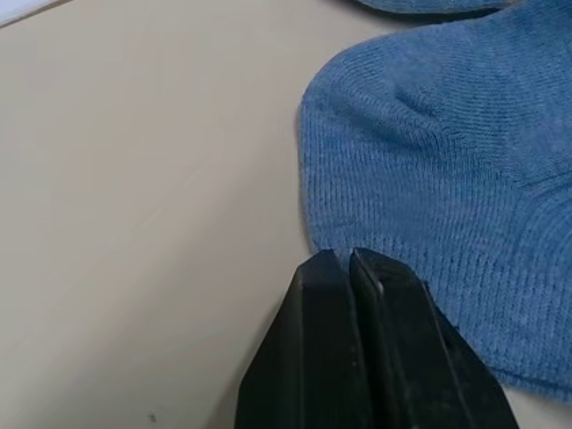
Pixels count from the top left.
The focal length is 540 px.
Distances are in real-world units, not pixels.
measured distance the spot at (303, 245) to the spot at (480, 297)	3.6 cm
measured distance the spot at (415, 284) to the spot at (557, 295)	3.2 cm
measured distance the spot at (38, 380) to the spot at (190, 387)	2.6 cm
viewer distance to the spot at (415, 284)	7.7 cm
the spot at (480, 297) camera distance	9.3 cm
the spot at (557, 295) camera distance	9.2 cm
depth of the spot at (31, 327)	9.7 cm
